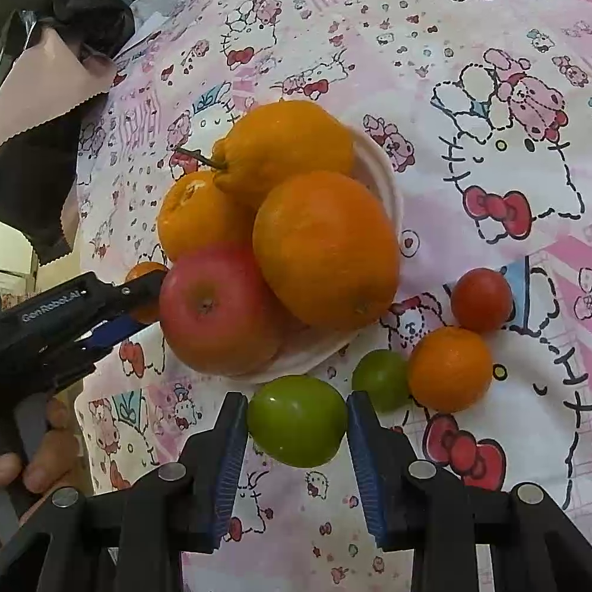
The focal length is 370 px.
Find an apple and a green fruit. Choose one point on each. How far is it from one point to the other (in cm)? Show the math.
Apple: pixel (223, 320), depth ≈ 19.0 cm
Green fruit: pixel (296, 414), depth ≈ 10.7 cm
Gap in the image plane ≈ 4.6 cm
Depth gap = 19.0 - 10.7 = 8.3 cm
Straight-line distance = sqrt(gap in the image plane^2 + depth gap^2) = sqrt(4.6^2 + 8.3^2) = 9.5 cm
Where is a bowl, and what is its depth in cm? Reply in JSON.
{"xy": [306, 347], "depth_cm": 21.7}
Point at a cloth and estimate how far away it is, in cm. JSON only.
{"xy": [570, 93], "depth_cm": 15.0}
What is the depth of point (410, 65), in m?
0.229
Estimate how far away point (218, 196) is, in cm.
23.5
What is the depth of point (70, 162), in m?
0.470
